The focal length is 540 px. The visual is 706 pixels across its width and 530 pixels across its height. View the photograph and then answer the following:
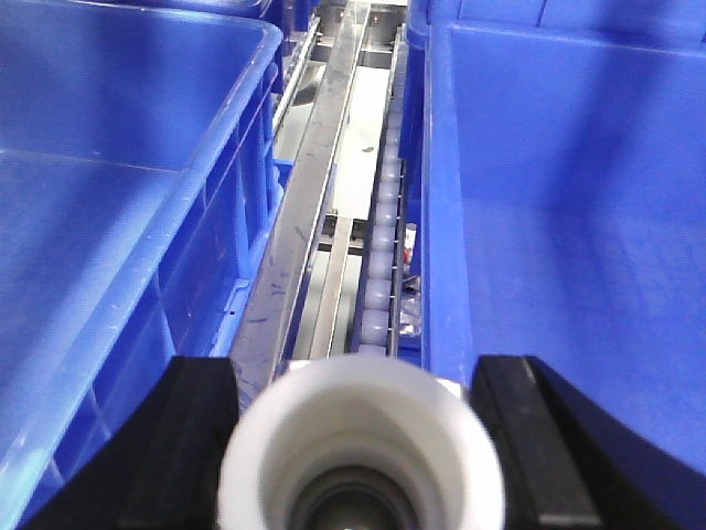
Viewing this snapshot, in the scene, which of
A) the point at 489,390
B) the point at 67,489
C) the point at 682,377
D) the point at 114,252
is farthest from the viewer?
the point at 114,252

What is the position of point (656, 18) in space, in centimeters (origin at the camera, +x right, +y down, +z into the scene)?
(23.7, -17.9, 43.0)

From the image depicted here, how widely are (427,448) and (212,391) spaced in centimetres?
3.8

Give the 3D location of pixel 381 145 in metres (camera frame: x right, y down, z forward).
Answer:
(0.033, -0.118, 0.633)

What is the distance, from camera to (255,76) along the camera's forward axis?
1.283 feet

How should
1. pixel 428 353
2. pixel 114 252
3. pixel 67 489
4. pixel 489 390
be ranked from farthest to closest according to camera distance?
pixel 114 252 → pixel 428 353 → pixel 489 390 → pixel 67 489

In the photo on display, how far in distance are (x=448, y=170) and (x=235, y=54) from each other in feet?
0.868

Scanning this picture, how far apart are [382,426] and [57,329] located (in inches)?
15.40

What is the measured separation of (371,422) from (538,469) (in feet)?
0.098

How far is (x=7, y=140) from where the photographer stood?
1.754ft

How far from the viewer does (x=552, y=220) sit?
20.54 inches

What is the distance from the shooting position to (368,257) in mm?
522

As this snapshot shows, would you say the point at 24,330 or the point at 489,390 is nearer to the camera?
the point at 489,390

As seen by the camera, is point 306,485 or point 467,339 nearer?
point 306,485

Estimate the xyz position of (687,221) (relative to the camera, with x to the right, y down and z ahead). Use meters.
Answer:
(0.312, -0.024, 0.514)

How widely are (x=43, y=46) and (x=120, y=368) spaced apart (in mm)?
376

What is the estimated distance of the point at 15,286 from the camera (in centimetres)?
43.7

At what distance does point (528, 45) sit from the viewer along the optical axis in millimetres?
430

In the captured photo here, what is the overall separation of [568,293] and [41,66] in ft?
1.646

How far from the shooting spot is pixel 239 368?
13.53 inches

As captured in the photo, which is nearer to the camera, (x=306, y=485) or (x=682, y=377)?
(x=306, y=485)

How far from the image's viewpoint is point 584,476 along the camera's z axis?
77 mm

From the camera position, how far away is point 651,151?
1.543 feet
